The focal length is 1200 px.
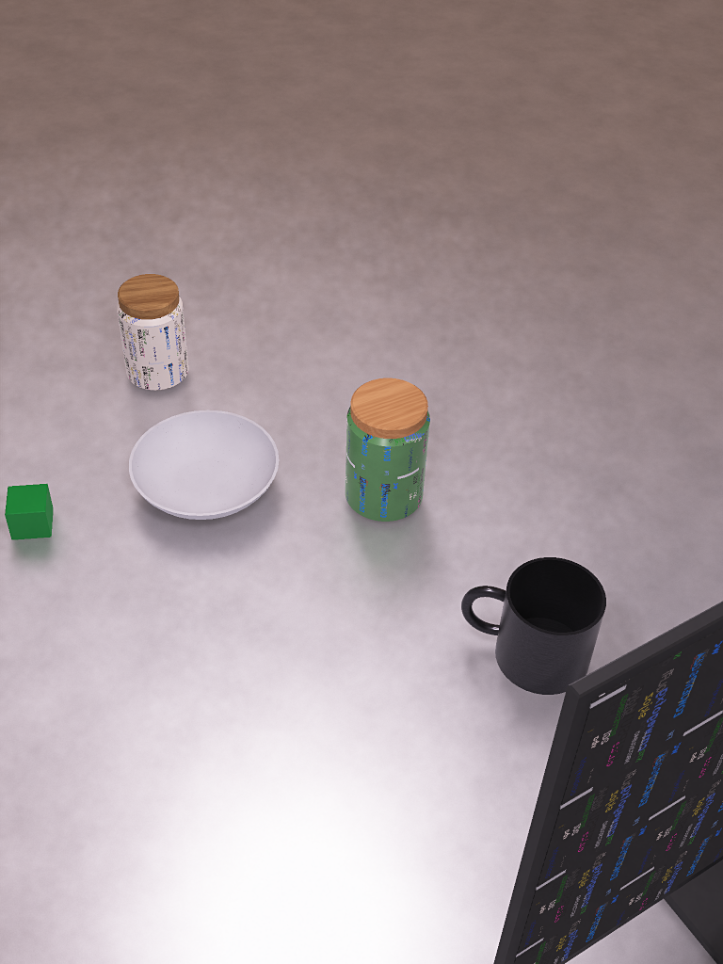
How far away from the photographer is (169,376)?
1305mm

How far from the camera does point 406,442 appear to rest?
1116 mm

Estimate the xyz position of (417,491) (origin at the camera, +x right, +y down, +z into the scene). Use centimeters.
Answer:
(5.5, 1.0, 118.0)

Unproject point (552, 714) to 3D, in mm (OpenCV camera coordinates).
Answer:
(166, 203, 1043)

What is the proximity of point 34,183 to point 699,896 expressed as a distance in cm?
121.2

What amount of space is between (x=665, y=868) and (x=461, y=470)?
535 millimetres

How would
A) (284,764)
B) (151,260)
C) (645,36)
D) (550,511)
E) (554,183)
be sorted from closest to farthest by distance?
(284,764), (550,511), (151,260), (554,183), (645,36)

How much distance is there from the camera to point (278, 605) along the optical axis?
3.666ft

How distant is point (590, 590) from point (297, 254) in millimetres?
658

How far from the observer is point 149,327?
4.102 feet

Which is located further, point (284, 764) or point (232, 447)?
point (232, 447)

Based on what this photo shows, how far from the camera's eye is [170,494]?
3.959 ft

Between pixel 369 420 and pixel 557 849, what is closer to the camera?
pixel 557 849

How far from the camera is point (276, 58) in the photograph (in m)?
1.867

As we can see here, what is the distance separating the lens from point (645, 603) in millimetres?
1132

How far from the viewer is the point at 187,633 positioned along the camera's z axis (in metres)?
1.093

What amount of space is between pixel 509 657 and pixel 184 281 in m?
0.671
